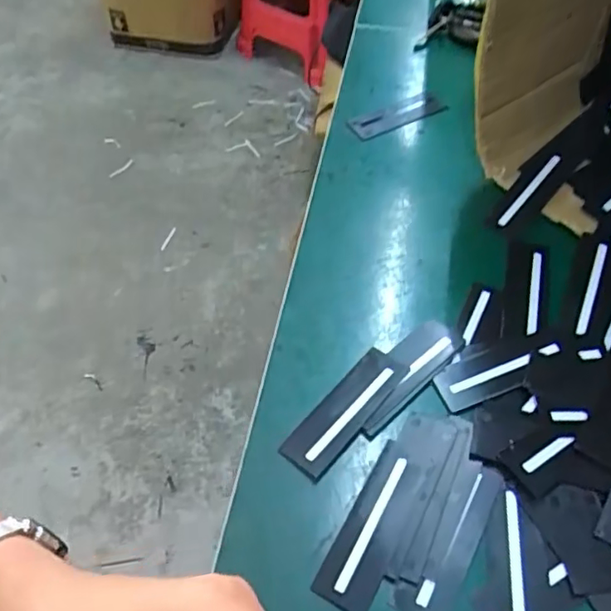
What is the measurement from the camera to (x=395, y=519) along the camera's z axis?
1.079 feet

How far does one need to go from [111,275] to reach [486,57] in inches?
46.43

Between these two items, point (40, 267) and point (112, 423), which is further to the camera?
point (40, 267)

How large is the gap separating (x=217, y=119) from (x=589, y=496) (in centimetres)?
166.9

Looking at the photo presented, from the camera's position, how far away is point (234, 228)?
4.855 feet

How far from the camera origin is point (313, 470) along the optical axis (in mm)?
350

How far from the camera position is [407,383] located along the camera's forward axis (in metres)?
0.383

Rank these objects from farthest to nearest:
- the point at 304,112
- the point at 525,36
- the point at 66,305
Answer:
the point at 304,112 → the point at 66,305 → the point at 525,36

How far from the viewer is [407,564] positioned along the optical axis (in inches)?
12.44

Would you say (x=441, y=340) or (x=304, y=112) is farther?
(x=304, y=112)

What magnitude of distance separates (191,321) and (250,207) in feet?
1.293

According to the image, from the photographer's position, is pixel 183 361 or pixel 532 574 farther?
pixel 183 361

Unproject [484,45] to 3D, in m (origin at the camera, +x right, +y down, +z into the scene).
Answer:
(0.126, -0.183, 0.429)

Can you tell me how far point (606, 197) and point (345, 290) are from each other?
0.705 ft

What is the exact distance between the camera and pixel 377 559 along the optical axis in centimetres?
31.8

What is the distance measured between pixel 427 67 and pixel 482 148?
171 millimetres

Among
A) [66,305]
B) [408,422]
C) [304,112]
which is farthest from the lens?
[304,112]

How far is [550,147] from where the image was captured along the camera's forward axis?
0.507 meters

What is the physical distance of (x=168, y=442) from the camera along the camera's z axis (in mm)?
1181

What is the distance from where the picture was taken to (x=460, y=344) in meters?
0.403

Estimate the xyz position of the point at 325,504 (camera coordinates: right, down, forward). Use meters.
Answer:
(0.011, 0.110, 0.338)

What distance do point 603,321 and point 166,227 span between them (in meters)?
1.251

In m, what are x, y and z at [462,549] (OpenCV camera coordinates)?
(0.083, 0.129, 0.322)
